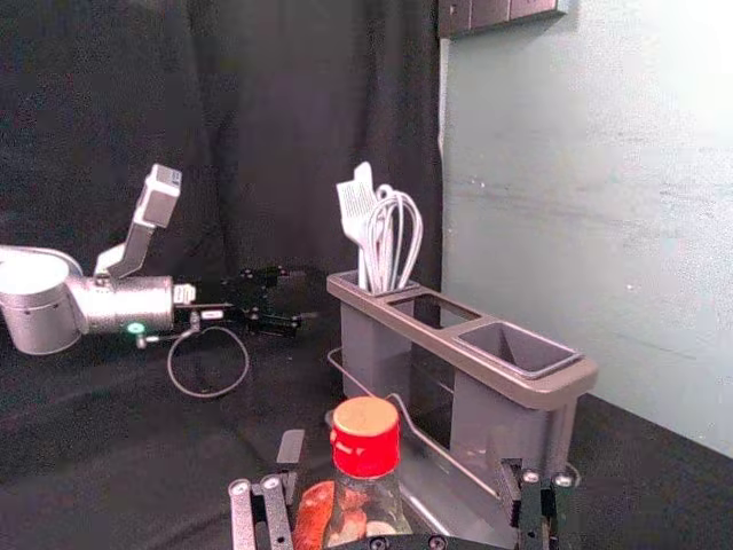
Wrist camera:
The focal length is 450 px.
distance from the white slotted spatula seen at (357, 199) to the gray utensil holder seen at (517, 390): 21.0 centimeters
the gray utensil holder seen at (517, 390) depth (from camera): 24.3 centimeters
